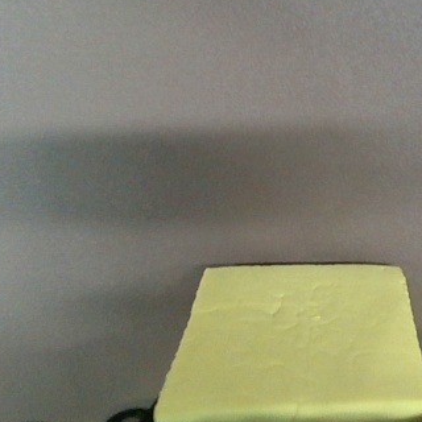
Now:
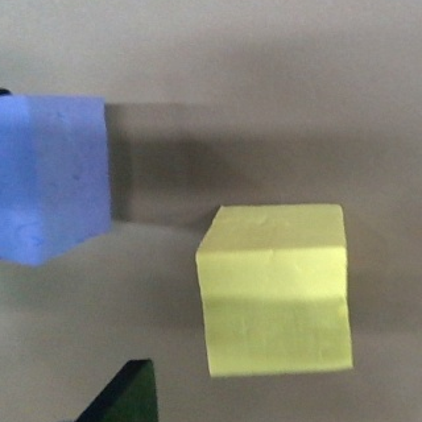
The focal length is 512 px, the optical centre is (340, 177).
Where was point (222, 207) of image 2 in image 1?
[206, 264]
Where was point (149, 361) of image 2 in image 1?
on the gripper
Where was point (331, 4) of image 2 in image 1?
out of view
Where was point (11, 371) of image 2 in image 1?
out of view
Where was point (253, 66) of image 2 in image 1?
[248, 33]
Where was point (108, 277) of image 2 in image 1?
[34, 375]
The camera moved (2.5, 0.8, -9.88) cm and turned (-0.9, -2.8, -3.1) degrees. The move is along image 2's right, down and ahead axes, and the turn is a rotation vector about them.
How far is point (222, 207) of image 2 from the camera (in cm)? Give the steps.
In image 1: (206, 264)
Lens distortion: small
Without the rotation = (206, 264) rotated by (0.9, 2.8, 3.1) degrees = (228, 248)
Shift in y = 248 - 207 = 41 px
Pixels from centre = 248 - 177 = 71 px
Depth = (focal length × move down - pixels from centre × move ahead) / shift = (512 × 0.8 - 71 × (-9.88)) / 41 = (409.6 - (-701.48)) / 41 = 1111.08 / 41 = 27.1 cm
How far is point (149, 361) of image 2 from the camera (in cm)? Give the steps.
In image 1: it moves with the camera, so can't triangulate
Estimated depth ≈ 14.6 cm
